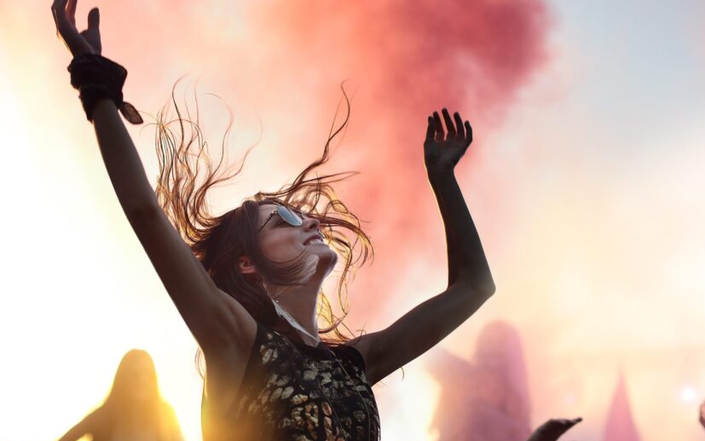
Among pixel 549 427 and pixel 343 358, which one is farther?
pixel 549 427

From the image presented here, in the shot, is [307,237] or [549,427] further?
[549,427]

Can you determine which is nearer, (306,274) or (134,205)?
(134,205)

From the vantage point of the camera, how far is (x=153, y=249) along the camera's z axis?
197cm

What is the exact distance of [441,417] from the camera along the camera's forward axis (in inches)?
619

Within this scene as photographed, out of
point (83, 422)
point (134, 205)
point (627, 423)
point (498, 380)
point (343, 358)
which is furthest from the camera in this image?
point (627, 423)

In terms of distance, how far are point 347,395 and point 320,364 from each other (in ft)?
0.34

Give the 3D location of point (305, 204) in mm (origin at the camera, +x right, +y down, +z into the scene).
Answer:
(-163, -56, 2974)

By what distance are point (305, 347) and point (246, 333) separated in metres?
0.21

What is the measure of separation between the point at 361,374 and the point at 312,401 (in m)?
0.28

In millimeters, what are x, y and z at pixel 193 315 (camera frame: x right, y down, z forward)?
(-378, 225, 2016)

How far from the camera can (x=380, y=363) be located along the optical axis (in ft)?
8.16

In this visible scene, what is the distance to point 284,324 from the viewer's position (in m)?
2.38

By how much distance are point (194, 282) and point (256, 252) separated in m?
0.54

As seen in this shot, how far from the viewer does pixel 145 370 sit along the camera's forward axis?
5.97 metres

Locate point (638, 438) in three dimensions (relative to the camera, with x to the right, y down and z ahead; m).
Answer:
(6.53, 4.98, 19.76)

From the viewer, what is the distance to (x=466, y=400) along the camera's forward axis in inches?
648

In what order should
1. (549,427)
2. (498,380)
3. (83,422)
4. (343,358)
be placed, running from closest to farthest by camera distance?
(343,358)
(549,427)
(83,422)
(498,380)

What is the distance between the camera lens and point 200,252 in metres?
2.64

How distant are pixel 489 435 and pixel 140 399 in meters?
10.9

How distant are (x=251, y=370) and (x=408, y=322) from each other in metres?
0.64

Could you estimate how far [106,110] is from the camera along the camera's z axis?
2060mm

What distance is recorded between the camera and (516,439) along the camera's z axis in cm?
1600
